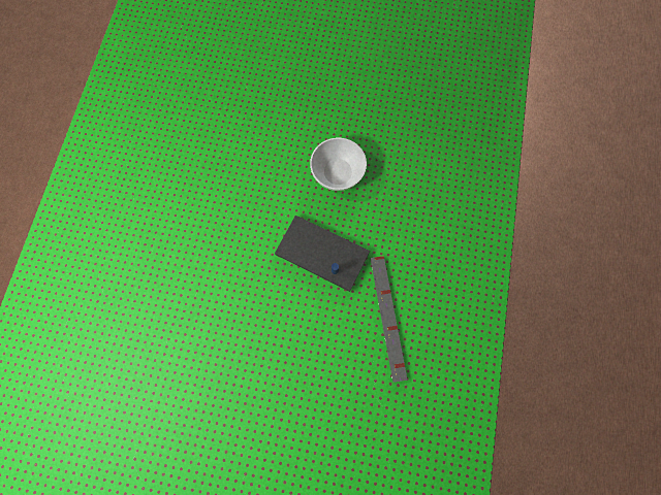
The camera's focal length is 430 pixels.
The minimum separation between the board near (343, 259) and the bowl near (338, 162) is 7 cm.
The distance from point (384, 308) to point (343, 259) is 12 cm.
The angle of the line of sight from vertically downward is 14 degrees.
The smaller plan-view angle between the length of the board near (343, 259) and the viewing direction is 62 degrees.
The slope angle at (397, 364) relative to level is 1 degree.
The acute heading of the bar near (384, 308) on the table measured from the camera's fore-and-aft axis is 8 degrees.
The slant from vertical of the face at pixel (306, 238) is 90 degrees.
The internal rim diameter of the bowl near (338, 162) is 10 cm.
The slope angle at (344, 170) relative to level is 0 degrees.
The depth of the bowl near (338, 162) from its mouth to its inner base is 4 cm.
